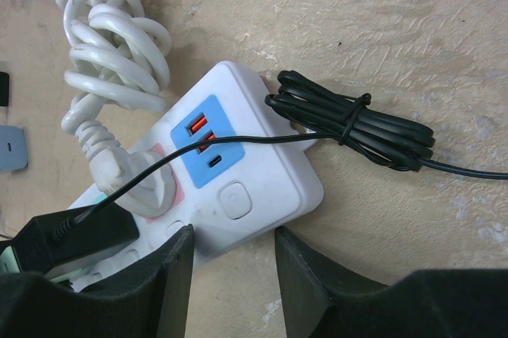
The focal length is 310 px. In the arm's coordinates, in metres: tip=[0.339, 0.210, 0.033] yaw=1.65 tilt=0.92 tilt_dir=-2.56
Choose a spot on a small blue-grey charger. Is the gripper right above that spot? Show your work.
Small blue-grey charger: pixel (0, 144)
Spot straight below the gripper: (236, 227)
Gap right in the picture ~ -0.262 m
Gap up in the picture ~ 0.048 m
Picture right, in the arm's axes = (cos(yaw), sin(yaw)) = (cos(1.65), sin(1.65)) = (-0.079, 0.997)
Picture up, in the arm's axes = (-sin(yaw), cos(yaw)) = (-0.997, -0.079)
Move = gap right * picture right + gap up * picture up = -0.262 * (-0.079, 0.997) + 0.048 * (-0.997, -0.079) = (-0.027, -0.265) m
New position = tip + move = (0.339, 0.210) + (-0.027, -0.265) = (0.312, -0.055) m
Length of the move = sqrt((-0.027)**2 + (-0.265)**2) = 0.266 m
Lined up (within 0.02 m)? 0.266 >= 0.02, so no
